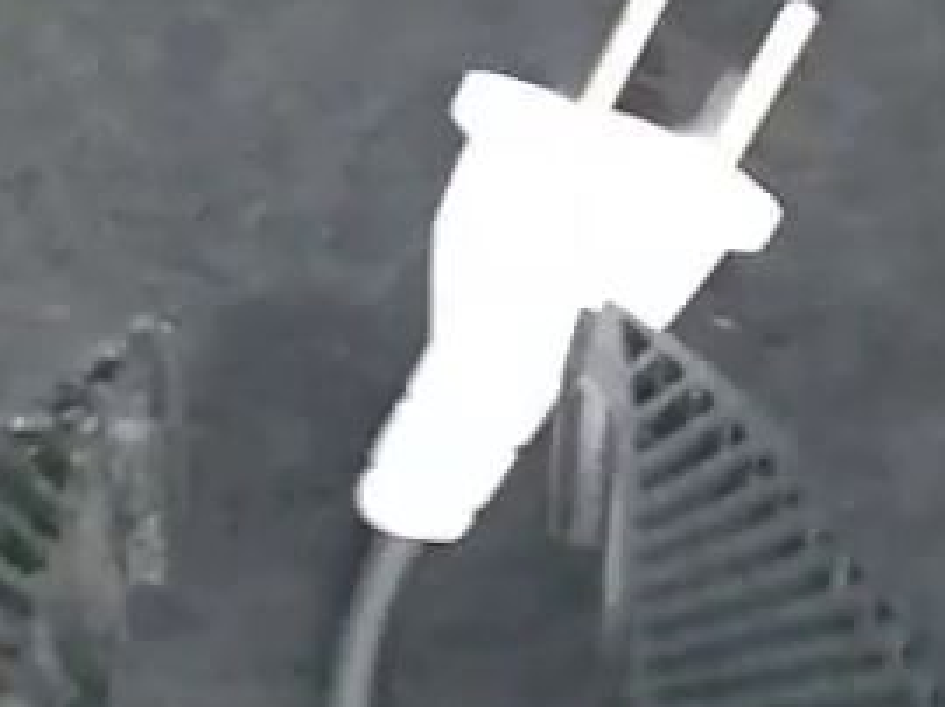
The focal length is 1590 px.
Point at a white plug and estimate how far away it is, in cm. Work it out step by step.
Pixel: (579, 208)
Edge pixels: (436, 218), (701, 282)
Size in the image = √((701 − 436)² + (282 − 218)²) = 273 px
Actual size ≈ 2.2 cm
Depth = focal length × actual size / size in the image = 1590 × 2.2 / 273 = 12.8 cm
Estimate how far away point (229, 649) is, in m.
0.13
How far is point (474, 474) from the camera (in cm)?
12.9
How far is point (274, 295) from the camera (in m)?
0.12
